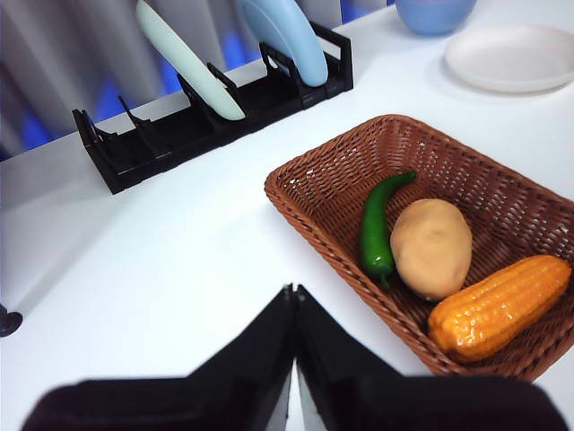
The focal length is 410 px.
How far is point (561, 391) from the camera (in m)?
0.300
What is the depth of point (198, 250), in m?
0.469
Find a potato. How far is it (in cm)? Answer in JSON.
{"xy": [431, 237], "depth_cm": 33.5}
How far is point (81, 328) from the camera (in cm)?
41.4
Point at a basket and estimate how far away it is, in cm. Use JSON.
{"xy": [517, 219], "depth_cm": 38.4}
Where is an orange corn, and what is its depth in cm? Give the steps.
Location: (477, 321)
Endpoints: (488, 277), (516, 333)
Size in pixels = √((516 − 488)² + (333 − 277)²) = 63 px
Real size ≈ 4.6 cm
Distance from the camera = focal length × real size ÷ size in pixels = 410 × 4.6 ÷ 63 = 29.9 cm
